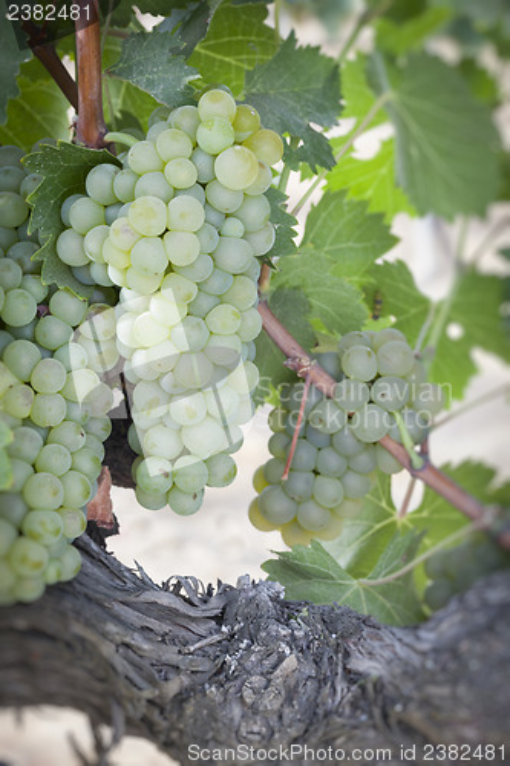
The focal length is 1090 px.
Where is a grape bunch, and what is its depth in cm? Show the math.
Location: (183, 285)
Endpoints: (179, 512), (186, 108)
Size in pixels = √((186 - 179)² + (512 - 108)²) = 404 px
Actual size ≈ 20.2 cm
Distance = focal length × actual size / size in pixels = 1090 × 20.2 / 404 = 54.5 cm
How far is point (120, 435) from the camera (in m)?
0.659
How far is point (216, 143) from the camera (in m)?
0.531
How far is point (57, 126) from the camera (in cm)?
72.0
